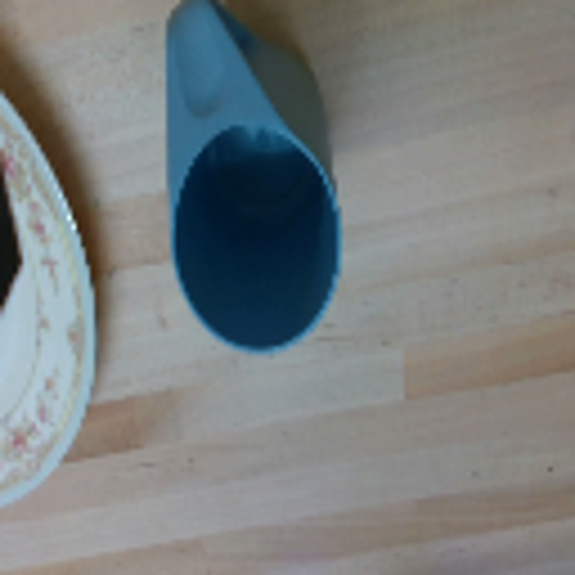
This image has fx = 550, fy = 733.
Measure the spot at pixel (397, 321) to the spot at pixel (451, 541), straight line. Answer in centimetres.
Roughly 16.0 cm
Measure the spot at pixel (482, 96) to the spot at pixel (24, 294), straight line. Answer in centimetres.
Roughly 31.5 cm
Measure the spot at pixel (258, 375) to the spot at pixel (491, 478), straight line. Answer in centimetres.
Roughly 19.0 cm
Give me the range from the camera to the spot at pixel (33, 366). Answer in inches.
Roughly 15.7 in
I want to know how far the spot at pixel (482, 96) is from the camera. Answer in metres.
Roughly 0.335 m
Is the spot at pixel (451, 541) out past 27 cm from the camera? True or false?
True
